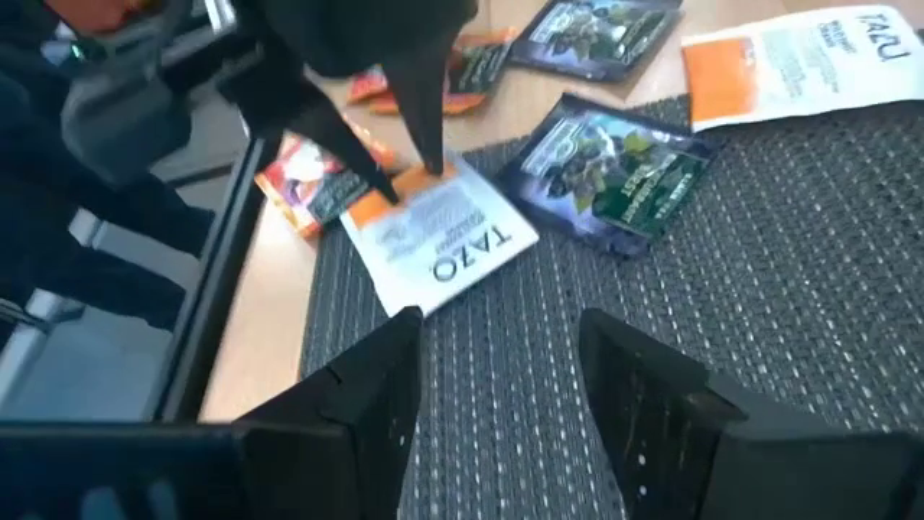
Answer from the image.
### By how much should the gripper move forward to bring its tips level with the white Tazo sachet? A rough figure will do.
10cm

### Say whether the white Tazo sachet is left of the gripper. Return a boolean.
True

